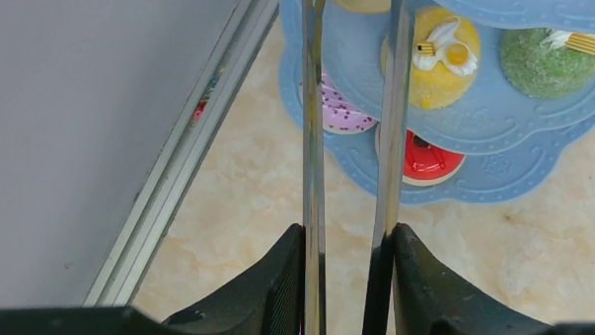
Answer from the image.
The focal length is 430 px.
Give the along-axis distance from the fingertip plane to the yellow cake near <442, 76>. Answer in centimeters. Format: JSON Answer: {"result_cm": 10.2}
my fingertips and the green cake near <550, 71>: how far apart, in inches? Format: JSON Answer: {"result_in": 5.8}
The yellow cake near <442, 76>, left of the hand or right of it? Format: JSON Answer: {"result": "right"}
